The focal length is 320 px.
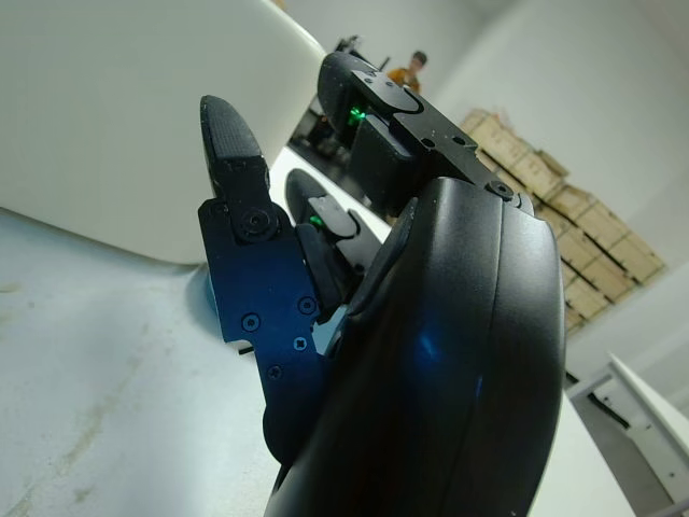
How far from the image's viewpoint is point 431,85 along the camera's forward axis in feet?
11.722

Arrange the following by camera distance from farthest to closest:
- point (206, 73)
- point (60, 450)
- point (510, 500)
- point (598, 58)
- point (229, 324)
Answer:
point (598, 58) > point (206, 73) > point (60, 450) > point (229, 324) > point (510, 500)

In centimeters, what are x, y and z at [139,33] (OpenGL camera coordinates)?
(-8.4, 9.5, -13.8)

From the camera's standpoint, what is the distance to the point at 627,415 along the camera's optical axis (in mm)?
3103

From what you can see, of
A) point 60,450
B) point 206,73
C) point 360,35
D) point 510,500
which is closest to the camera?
point 510,500

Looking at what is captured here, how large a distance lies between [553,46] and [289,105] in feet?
12.491

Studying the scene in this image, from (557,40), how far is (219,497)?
3.947m

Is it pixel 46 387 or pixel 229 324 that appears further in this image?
pixel 46 387

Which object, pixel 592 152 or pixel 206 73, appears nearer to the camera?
pixel 206 73

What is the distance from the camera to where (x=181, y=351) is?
7.09 inches

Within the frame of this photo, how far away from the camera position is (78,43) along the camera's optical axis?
135mm

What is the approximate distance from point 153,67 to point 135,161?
0.048m

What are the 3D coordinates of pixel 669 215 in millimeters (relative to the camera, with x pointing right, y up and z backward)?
(2952, 324, -2764)

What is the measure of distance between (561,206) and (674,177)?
3.586 ft

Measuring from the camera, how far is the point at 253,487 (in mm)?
153

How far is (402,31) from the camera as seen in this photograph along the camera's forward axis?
354.8cm

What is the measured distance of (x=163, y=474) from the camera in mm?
133

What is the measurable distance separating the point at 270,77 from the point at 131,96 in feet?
0.217

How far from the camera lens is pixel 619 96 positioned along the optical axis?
2740mm

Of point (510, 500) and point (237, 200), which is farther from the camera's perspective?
point (237, 200)

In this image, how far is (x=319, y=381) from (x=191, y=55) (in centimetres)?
15.5

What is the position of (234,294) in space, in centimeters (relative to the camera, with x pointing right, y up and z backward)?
(-2.3, -1.0, -7.4)

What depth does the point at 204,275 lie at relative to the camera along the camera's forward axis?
0.767 ft
